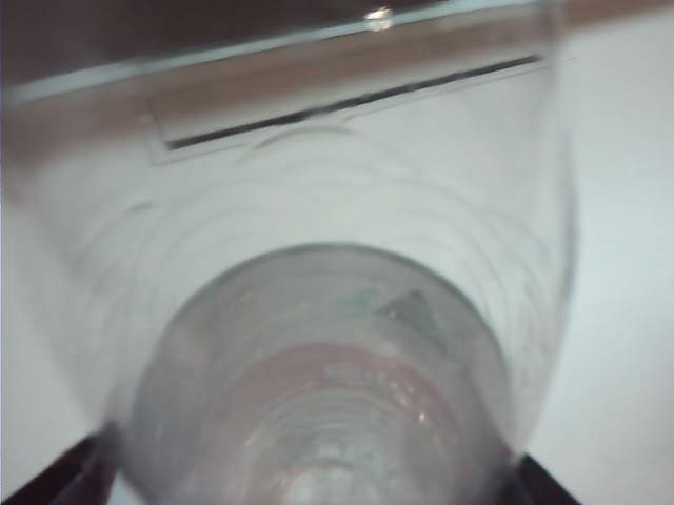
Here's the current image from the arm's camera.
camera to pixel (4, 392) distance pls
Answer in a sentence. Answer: The depth is 221 millimetres.
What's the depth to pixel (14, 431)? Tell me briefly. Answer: 208 millimetres, roughly.
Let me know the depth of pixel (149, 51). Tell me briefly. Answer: Estimated at 425 millimetres.
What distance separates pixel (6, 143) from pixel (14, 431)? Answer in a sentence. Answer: I'd say 254 millimetres.
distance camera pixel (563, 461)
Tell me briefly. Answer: 194 millimetres, roughly.
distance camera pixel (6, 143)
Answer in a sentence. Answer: The depth is 366 millimetres.
